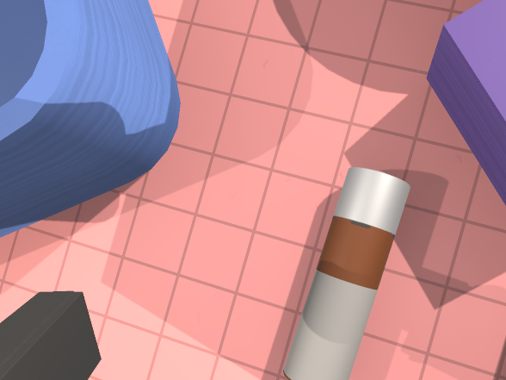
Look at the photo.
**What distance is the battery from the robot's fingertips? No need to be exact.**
4 cm

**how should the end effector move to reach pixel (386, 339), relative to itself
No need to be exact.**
3 cm to the right; 4 cm down; 4 cm forward

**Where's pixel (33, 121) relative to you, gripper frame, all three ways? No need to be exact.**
7 cm to the left; 4 cm up; 3 cm forward

